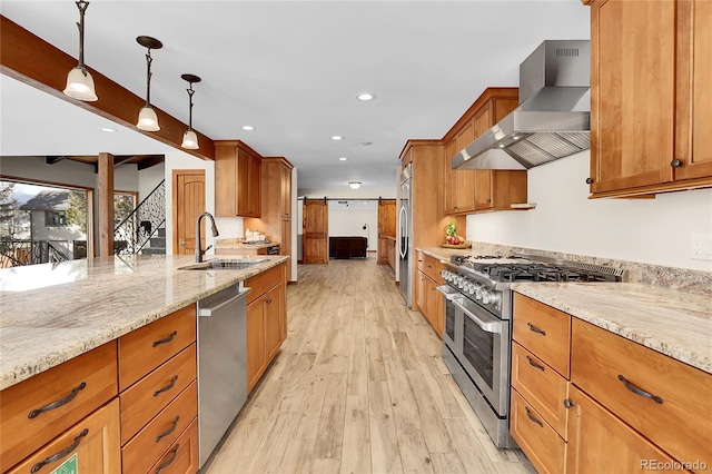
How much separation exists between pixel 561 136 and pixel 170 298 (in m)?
2.34

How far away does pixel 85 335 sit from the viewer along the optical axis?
90cm

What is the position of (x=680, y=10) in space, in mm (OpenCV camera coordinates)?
(1135, -792, 1218)

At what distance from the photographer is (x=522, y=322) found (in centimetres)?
170

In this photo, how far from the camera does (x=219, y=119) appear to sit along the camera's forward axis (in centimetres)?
401

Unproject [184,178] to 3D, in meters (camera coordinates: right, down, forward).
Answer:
(-2.79, -0.95, 5.66)

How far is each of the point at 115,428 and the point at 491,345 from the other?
175 cm

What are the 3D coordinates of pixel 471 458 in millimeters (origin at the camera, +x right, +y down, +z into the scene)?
(587, 1132, 1775)

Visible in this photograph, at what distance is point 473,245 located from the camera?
432 centimetres

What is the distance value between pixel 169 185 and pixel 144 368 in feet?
17.1

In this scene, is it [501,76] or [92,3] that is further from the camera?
[501,76]

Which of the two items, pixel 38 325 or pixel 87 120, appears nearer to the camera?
pixel 38 325

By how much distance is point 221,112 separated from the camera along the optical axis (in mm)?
3756

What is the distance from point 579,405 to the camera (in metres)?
1.26

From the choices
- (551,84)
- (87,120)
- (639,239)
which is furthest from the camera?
(87,120)

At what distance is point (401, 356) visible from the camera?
314 centimetres

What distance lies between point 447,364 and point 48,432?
8.51ft

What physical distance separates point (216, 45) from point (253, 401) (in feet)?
7.91

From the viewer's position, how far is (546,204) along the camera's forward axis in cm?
271

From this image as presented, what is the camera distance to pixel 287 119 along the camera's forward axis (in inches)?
156

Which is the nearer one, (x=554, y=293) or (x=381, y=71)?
(x=554, y=293)

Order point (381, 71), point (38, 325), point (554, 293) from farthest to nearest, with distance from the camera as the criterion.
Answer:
point (381, 71)
point (554, 293)
point (38, 325)

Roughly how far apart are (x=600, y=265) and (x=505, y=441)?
3.77 ft
